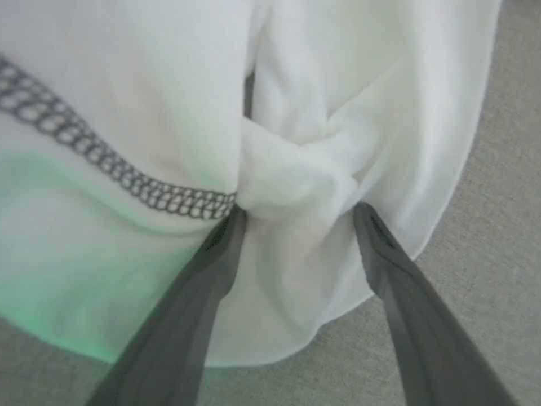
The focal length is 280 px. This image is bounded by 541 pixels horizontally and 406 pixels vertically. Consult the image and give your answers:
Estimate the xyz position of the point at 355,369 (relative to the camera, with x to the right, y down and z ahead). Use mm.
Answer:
(32, 63, 102)

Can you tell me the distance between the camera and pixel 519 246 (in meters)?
0.110

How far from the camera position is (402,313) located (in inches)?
2.65

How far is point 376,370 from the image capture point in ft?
0.340

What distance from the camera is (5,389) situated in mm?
92

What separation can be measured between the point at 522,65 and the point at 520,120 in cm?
2.5

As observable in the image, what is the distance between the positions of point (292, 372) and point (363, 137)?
0.089m

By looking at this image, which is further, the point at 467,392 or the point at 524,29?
the point at 524,29

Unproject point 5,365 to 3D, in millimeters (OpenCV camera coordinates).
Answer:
(-86, 53, 91)

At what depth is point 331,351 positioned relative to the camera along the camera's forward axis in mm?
101

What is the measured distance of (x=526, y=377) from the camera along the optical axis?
0.375 feet

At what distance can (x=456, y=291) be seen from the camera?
10.6cm

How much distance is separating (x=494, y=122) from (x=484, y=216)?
40mm

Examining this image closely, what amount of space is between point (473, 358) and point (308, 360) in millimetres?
59

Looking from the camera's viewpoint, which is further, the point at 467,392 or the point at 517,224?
the point at 517,224

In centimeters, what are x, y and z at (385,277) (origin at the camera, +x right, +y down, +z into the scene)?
(3.3, 2.1, 7.7)

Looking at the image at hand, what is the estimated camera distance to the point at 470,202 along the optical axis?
10.5 cm

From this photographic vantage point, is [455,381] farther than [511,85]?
No

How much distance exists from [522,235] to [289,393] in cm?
11.6

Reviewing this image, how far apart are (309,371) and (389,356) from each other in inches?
1.25

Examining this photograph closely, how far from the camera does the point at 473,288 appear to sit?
10.7 centimetres
